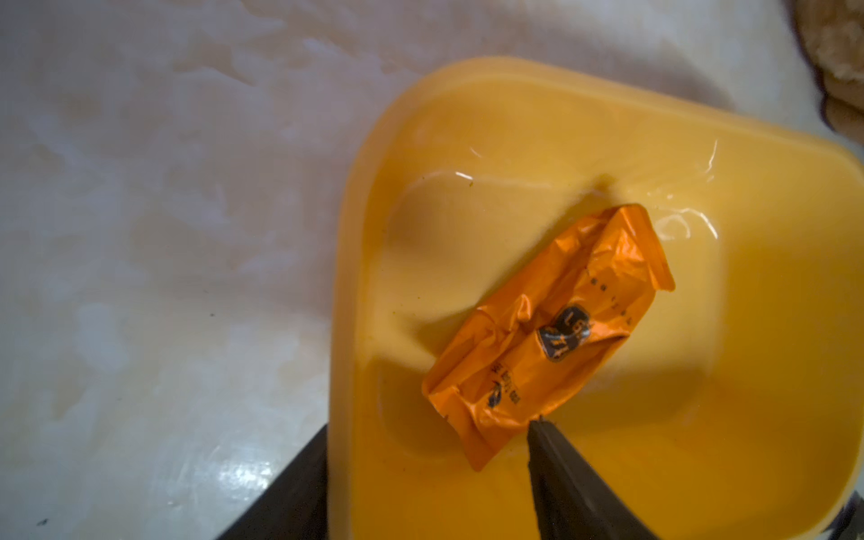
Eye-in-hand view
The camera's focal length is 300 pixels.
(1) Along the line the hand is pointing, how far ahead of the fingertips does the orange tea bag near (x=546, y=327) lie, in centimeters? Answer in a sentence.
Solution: Along the gripper's pointing direction, the orange tea bag near (x=546, y=327) lies ahead of the fingertips by 4.7 centimeters.
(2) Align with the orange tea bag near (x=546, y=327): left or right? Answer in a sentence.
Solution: To grasp the orange tea bag near (x=546, y=327), the jaws have to slide right.
